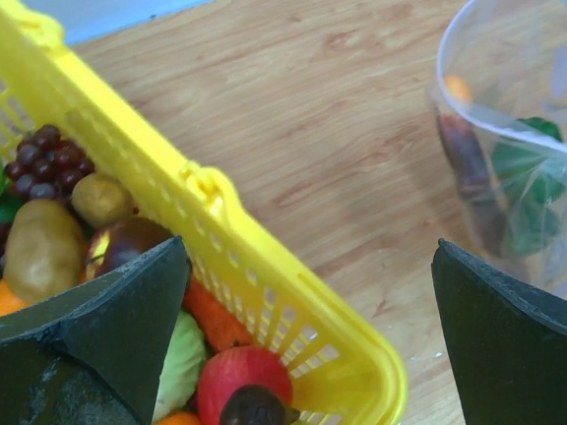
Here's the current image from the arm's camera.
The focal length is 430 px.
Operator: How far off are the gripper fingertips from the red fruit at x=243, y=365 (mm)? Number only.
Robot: 225
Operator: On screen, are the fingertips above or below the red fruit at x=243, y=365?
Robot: above
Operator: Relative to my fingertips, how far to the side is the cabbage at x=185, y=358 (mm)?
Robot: 102 left
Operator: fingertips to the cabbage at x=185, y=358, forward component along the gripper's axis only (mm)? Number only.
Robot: 34
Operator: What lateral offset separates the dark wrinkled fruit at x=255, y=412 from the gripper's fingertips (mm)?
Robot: 37 left
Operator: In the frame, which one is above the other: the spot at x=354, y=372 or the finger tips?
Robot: the finger tips
